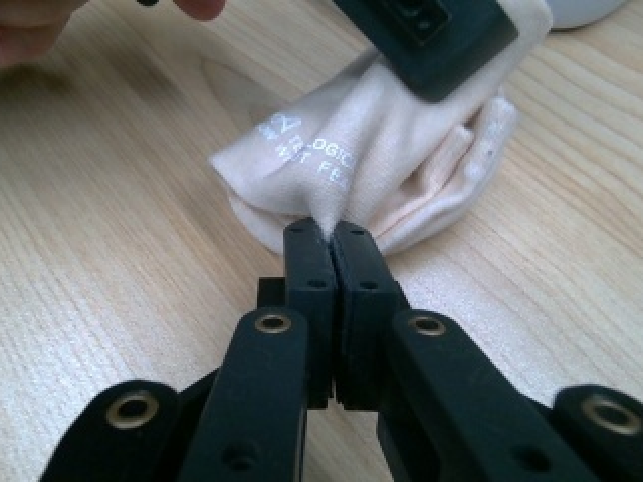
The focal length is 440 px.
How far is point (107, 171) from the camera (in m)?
0.13
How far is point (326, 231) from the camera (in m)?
0.10
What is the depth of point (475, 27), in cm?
9.1
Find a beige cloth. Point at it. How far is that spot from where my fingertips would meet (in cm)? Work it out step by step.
Where the fingertips would meet: pixel (321, 266), depth ≈ 11.2 cm
Beige cloth: pixel (374, 157), depth ≈ 9.4 cm
Forward = object depth − fingertip depth = 9.4 − 11.2 = -1.8 cm
Right of the fingertips ≈ 1.0 cm
Down from the fingertips ≈ -2.4 cm
Distance = √(forward² + right² + down²) = √((-1.8)² + 1.0² + (-2.4)²) = 3.2 cm
